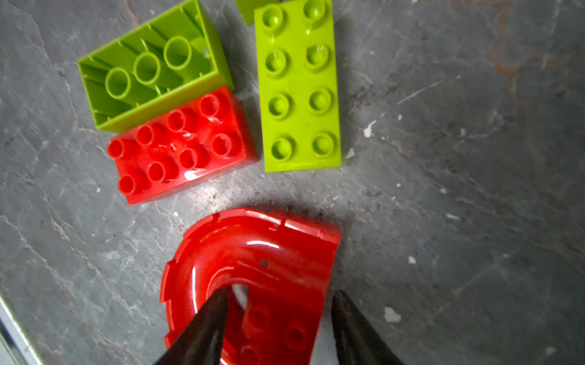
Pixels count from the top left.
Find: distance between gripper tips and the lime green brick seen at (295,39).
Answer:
My estimate: 10.5 centimetres.
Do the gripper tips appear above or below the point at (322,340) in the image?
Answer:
The gripper tips appear above the point at (322,340) in the image.
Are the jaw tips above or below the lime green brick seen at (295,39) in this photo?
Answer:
The jaw tips appear below the lime green brick seen at (295,39) in the photo.
